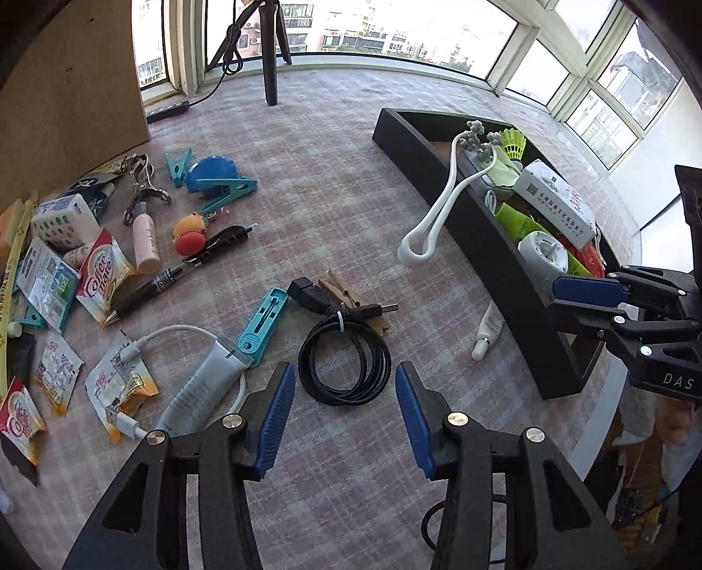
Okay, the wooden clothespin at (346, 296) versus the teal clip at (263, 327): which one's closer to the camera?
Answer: teal clip
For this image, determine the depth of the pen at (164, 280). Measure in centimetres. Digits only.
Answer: 16.0
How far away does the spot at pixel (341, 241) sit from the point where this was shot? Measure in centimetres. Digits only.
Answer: 21.4
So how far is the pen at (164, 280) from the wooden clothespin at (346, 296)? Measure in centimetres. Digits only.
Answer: 13.2
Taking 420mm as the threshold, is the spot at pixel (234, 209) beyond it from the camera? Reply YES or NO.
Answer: NO
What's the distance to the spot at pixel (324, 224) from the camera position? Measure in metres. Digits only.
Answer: 0.217
